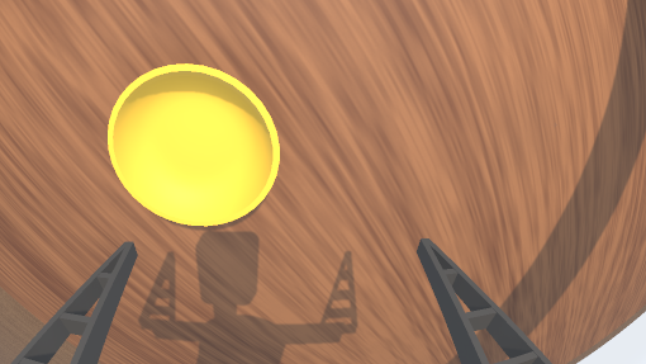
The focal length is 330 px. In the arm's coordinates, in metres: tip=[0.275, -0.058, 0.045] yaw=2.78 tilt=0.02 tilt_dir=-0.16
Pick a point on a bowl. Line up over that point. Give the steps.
Bowl: pixel (192, 145)
Going straight down, the gripper lands at: (279, 158)
Gap right in the picture ≈ -0.042 m
Gap up in the picture ≈ 0.009 m
Picture right, in the arm's axes = (cos(yaw), sin(yaw)) = (cos(2.78), sin(2.78)) = (-0.935, 0.354)
Picture up, in the arm's axes = (-sin(yaw), cos(yaw)) = (-0.354, -0.935)
Move = gap right · picture right + gap up · picture up = -0.042 · (-0.935, 0.354) + 0.009 · (-0.354, -0.935) = (0.036, -0.023) m
New position = tip + move = (0.275, -0.058) + (0.036, -0.023) = (0.311, -0.081) m
Distance to move = √(0.036² + (-0.023)²) = 0.043 m
Lined up before moving (within 0.02 m)? 0.043 ≥ 0.02, so no
